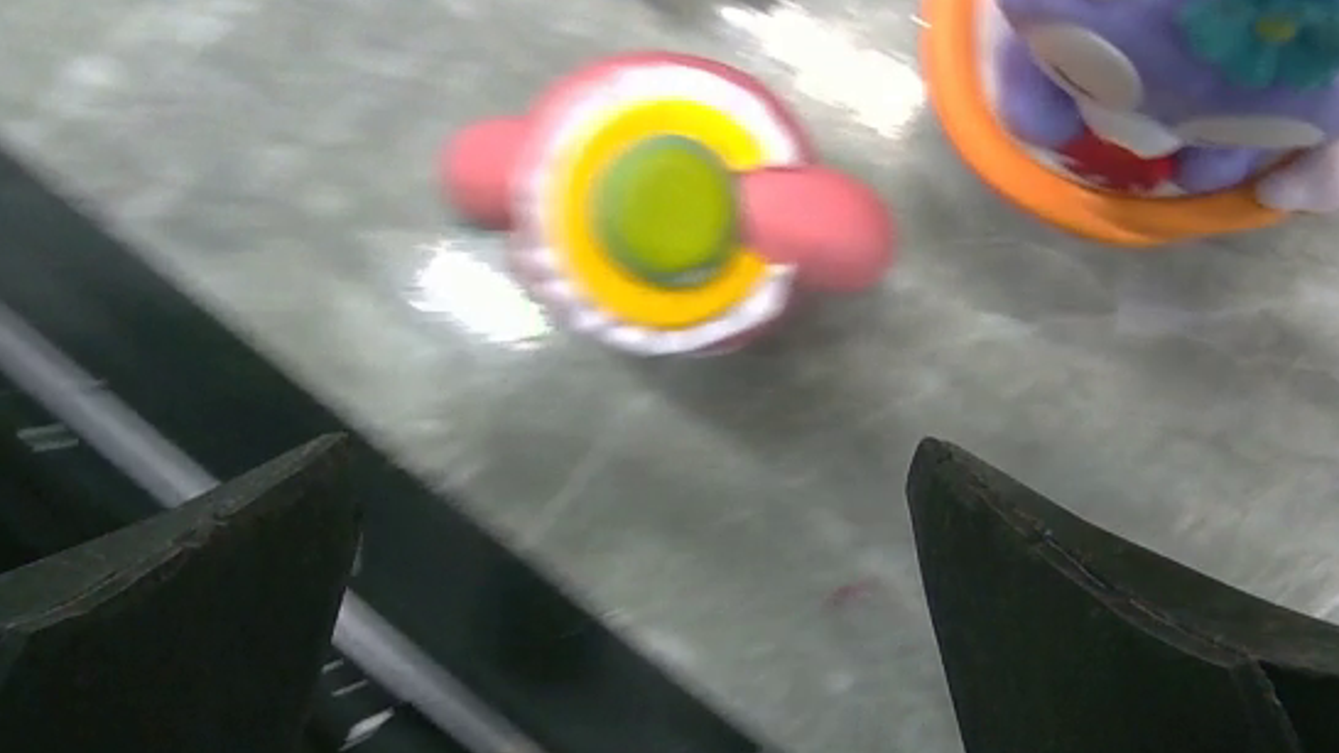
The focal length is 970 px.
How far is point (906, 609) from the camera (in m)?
0.158
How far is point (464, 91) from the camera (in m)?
0.173
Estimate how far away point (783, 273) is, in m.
0.113
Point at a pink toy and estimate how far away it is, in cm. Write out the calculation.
Position in the image: (665, 204)
Edges: (598, 64), (739, 345)
Size in pixels = sqrt((739 - 598)^2 + (345 - 64)^2) = 314 px
Actual size ≈ 3.7 cm
Depth = focal length * actual size / size in pixels = 970 * 3.7 / 314 = 11.4 cm
